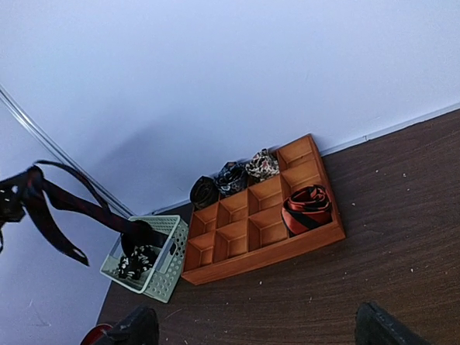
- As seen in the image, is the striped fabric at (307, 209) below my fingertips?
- No.
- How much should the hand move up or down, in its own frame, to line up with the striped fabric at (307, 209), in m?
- It's 0.116 metres down in the gripper's frame.
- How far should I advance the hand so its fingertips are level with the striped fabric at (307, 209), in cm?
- Looks like 29.5 centimetres.
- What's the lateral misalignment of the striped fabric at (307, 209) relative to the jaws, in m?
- Close to 0.087 metres to the right.
